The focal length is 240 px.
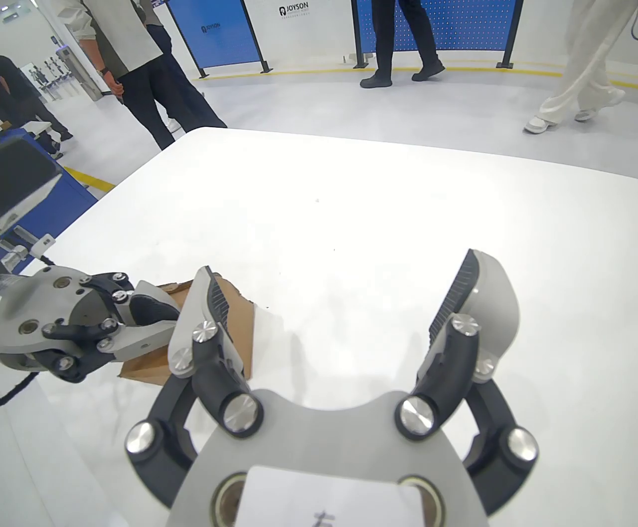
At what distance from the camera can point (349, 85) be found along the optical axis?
2391 millimetres

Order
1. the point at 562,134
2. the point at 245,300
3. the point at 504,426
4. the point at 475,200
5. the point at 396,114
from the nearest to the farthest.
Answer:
the point at 504,426 < the point at 245,300 < the point at 475,200 < the point at 562,134 < the point at 396,114

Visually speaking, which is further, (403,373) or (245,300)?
(245,300)

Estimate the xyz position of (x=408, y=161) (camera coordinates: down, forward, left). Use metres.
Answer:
(-0.150, 0.403, -0.136)

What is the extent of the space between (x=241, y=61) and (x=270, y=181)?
3936 millimetres

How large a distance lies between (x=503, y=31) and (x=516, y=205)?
276.2 centimetres

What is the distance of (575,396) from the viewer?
0.180m

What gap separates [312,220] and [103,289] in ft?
0.838

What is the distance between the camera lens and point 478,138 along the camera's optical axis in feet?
4.871

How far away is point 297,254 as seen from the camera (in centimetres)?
32.5

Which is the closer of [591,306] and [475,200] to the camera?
[591,306]

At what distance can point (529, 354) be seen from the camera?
8.13 inches

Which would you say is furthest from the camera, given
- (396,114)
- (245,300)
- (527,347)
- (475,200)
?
(396,114)

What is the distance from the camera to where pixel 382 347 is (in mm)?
234

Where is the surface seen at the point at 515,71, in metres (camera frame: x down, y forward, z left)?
(-1.595, 2.015, -1.651)

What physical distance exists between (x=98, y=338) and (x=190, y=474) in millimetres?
166

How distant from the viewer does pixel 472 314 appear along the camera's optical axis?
74 mm

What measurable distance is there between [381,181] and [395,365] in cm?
27.3

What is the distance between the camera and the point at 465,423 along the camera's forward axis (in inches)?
7.32

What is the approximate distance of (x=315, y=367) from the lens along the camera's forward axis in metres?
0.232

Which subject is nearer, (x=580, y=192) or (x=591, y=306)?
(x=591, y=306)

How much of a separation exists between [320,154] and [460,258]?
31.9cm

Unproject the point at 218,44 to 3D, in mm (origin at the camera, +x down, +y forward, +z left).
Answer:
(-2915, 3168, 1566)
